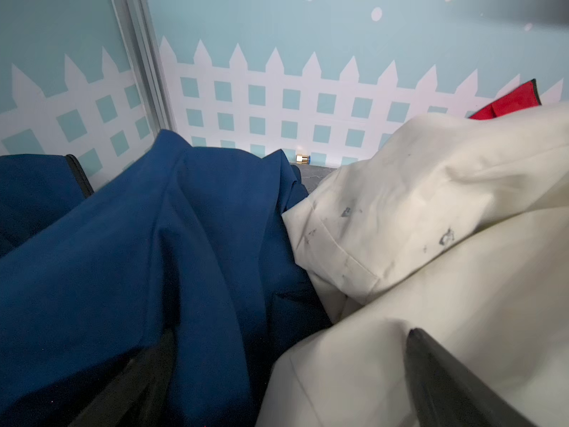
**Estimate how far the surface at (345, 149) lies from the surface at (496, 46) in the physical scene.**
~24.5cm.

**From this vantage point, how far off is the surface at (445, 379)?**
~7.0cm.

**Depth-wise, which is further back, the surface at (39, 113) or the surface at (339, 233)?**
The surface at (39, 113).

**How long would a straight line from the surface at (177, 21) to the surface at (437, 397) be?**
~48.2cm.

**distance from camera to the surface at (345, 149)?**
~44.3cm.

**Please give distance of the surface at (445, 379) from the surface at (339, 233).**
~5.8cm.

